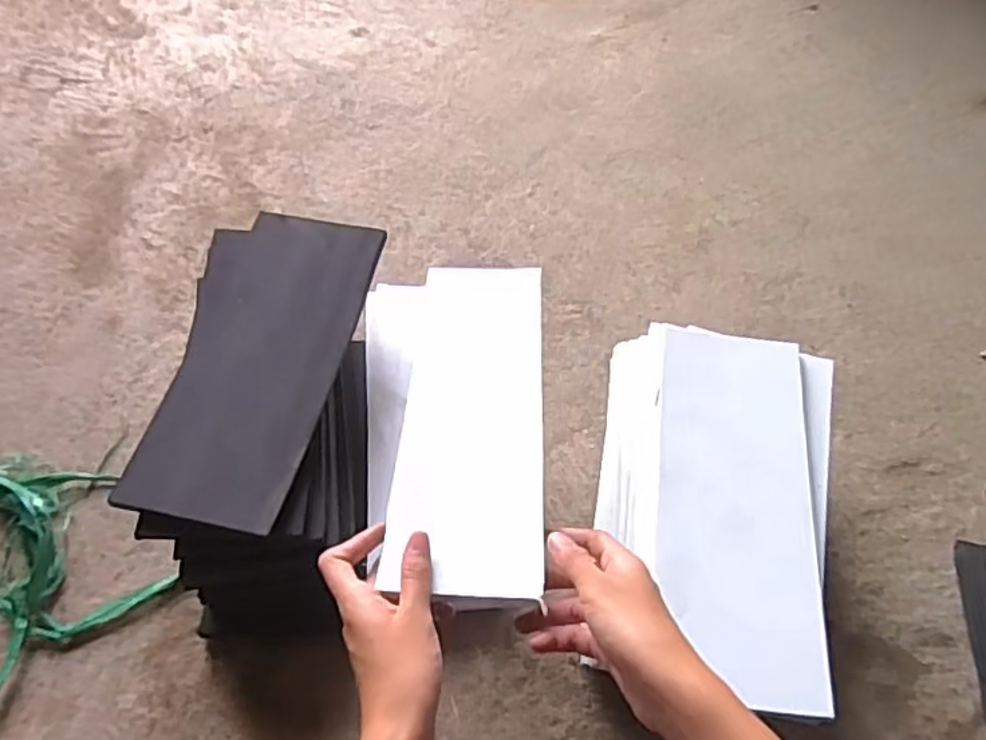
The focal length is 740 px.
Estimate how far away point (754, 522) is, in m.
0.55
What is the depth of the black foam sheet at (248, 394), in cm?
58.6
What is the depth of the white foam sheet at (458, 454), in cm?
53.1
